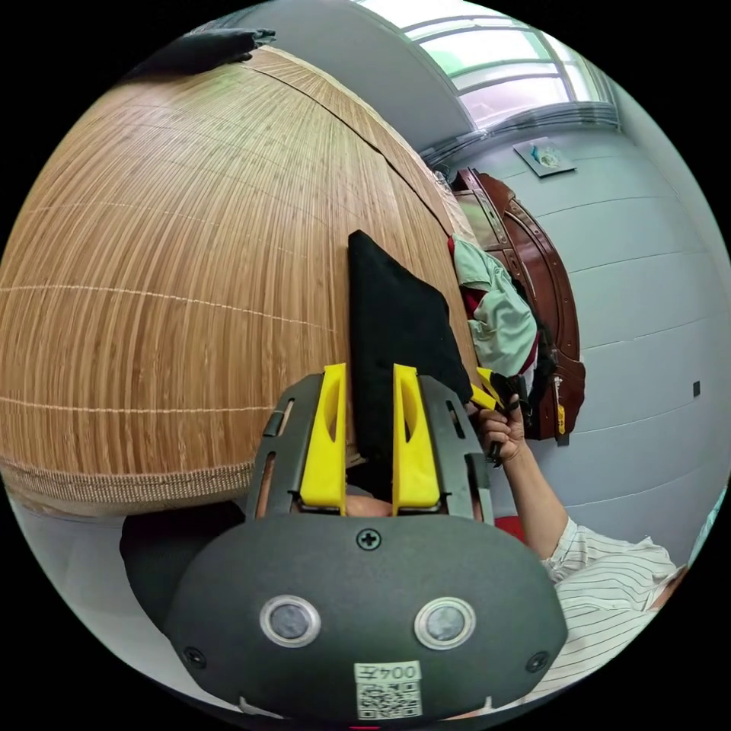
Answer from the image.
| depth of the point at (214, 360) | 10.5 cm |
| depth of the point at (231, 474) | 9.9 cm |
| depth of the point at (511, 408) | 34.5 cm |
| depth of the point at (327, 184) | 21.9 cm |
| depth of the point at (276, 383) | 13.5 cm |
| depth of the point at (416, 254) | 40.0 cm |
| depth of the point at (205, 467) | 8.9 cm |
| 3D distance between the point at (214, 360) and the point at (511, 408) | 43.6 cm |
